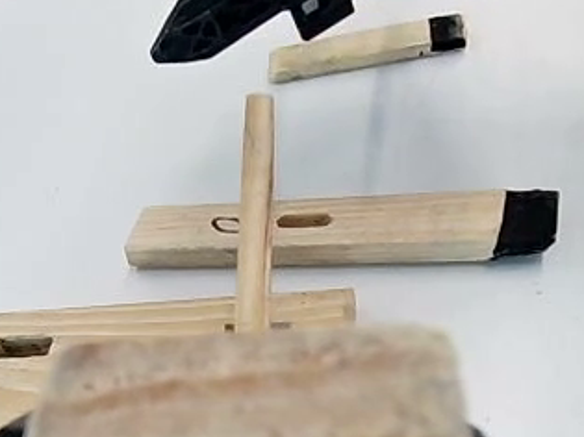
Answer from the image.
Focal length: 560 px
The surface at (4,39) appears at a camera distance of 46.8 cm.
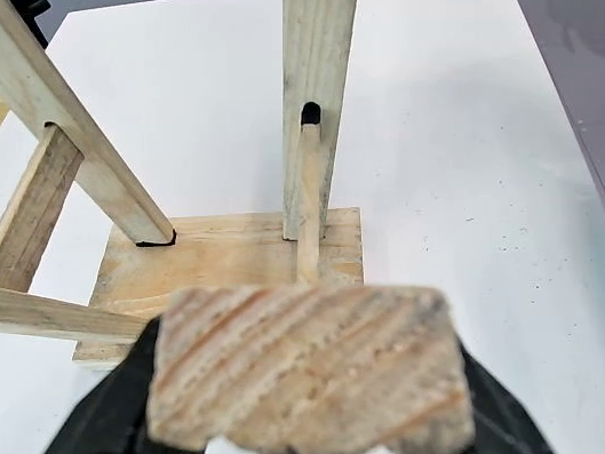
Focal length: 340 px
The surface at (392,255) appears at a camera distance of 30.5 cm.
